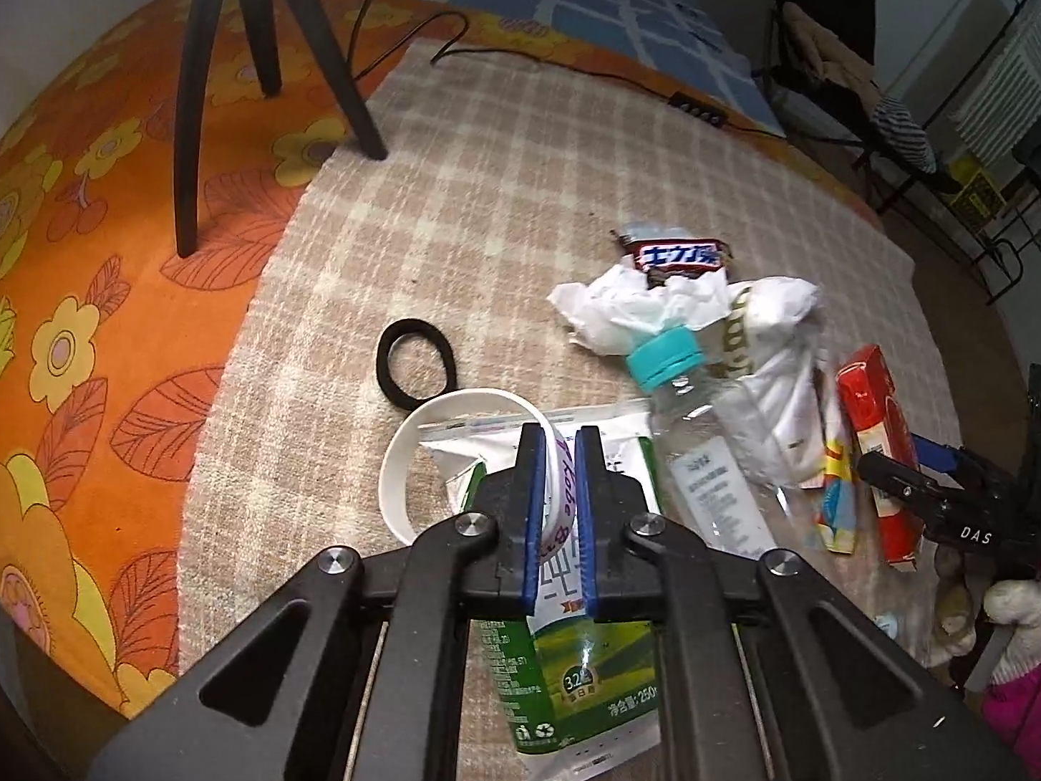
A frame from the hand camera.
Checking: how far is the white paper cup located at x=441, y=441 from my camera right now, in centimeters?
Estimated at 15.9cm.

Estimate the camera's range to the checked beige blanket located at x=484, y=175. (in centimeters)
About 25.6cm.

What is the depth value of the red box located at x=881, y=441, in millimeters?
It's 201mm away.

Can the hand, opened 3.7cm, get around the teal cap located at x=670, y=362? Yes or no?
yes

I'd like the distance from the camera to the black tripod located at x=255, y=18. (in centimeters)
The camera is 16.4cm from the black tripod located at x=255, y=18.

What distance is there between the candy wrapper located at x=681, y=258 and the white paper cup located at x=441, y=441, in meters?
About 0.172m apart.

